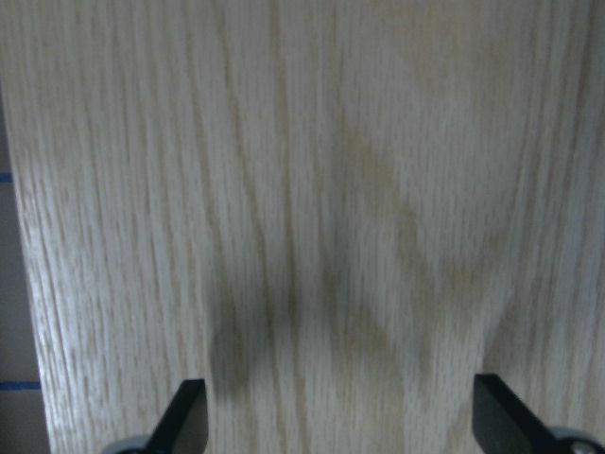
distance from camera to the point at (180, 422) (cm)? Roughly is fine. I'd estimate 12 cm.
